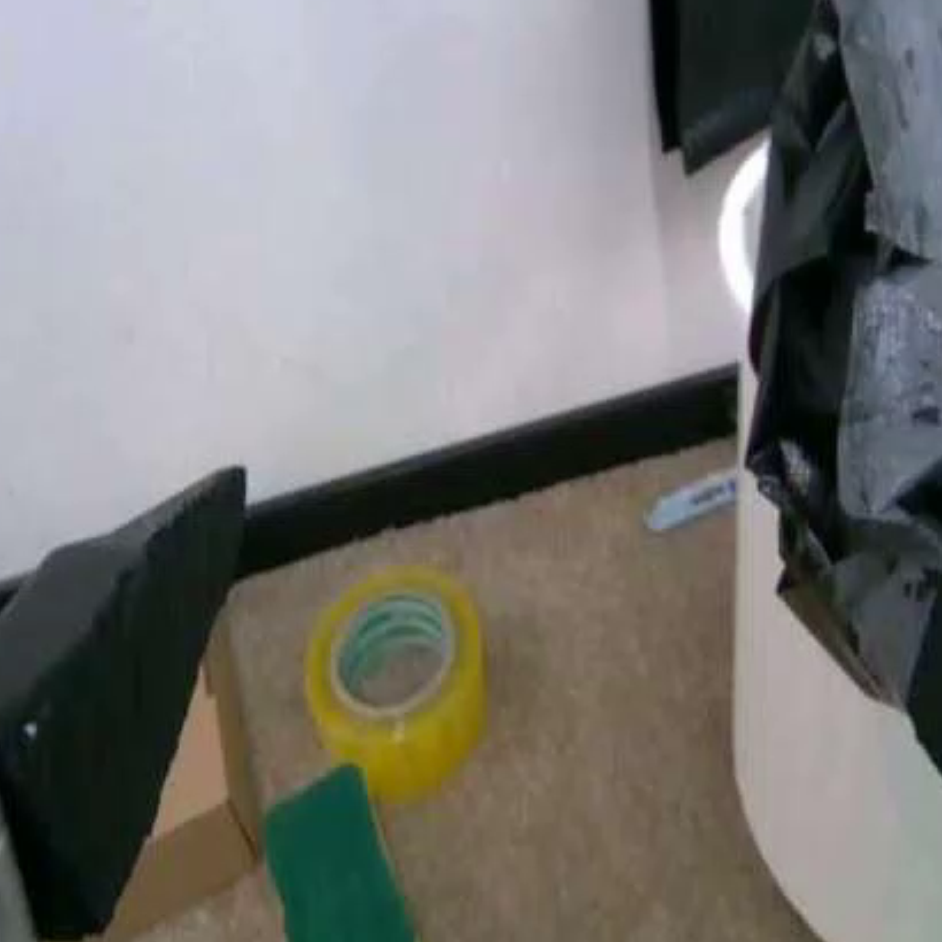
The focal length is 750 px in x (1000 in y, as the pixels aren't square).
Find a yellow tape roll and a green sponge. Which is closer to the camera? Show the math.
Yellow tape roll: pixel (410, 743), depth ≈ 47.1 cm
Green sponge: pixel (348, 927), depth ≈ 41.6 cm
Compare the depths: 41.6 < 47.1
Answer: green sponge
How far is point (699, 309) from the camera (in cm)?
59.1
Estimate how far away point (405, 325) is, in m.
0.550
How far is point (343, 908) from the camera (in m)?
0.422
